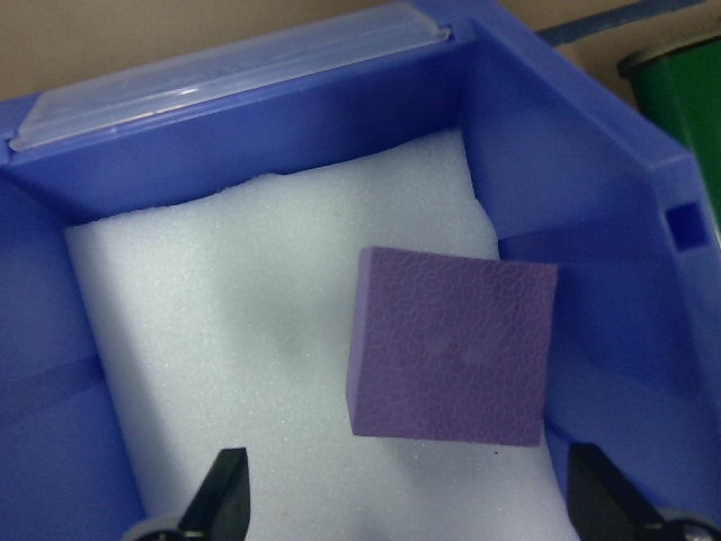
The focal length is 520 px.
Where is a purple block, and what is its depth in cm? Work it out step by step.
Location: (451, 348)
Opposite edges: (440, 440), (459, 257)
Size in pixels = sqrt((459 - 440)^2 + (440 - 257)^2) = 184 px
Real size: about 5.8 cm
Distance = focal length * real size / size in pixels = 520 * 5.8 / 184 = 16.4 cm
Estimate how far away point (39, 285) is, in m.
0.189
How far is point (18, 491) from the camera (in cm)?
15.1
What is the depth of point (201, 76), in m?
0.191
